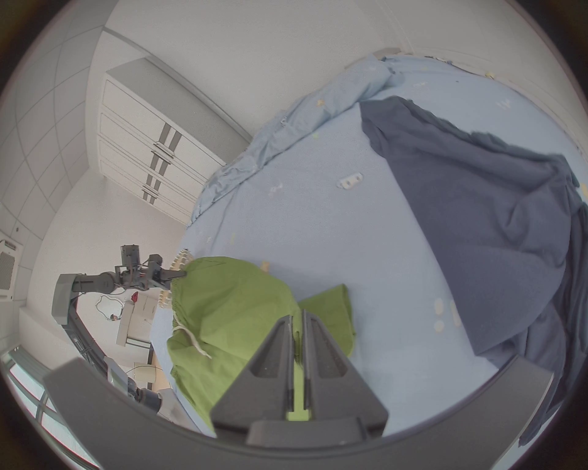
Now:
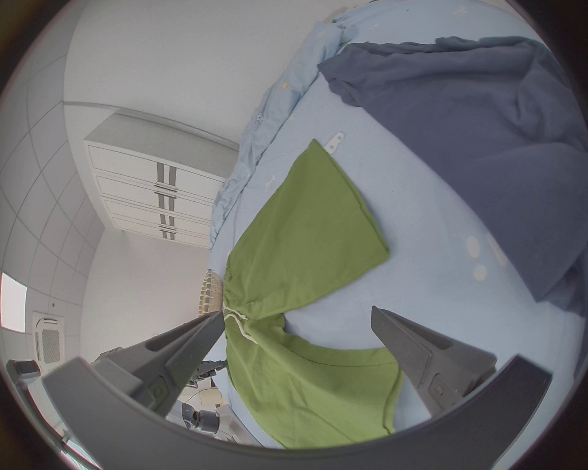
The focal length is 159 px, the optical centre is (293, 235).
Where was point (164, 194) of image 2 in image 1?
[159, 156]
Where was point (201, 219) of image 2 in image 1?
[186, 193]
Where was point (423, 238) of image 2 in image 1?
[401, 289]
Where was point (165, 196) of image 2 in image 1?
[160, 159]
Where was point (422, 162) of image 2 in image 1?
[419, 229]
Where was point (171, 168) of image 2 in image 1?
[176, 133]
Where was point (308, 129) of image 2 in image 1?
[329, 155]
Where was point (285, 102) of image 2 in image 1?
[314, 118]
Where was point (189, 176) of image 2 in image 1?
[191, 148]
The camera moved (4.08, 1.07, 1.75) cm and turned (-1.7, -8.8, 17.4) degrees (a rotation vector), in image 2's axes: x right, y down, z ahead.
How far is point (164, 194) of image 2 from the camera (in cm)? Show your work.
Same point in image 1: (159, 156)
Lens distortion: too large to triangulate
Estimated depth ≈ 132.2 cm
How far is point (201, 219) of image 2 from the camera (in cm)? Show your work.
Same point in image 1: (186, 193)
Lens distortion: too large to triangulate
Estimated depth ≈ 176.6 cm
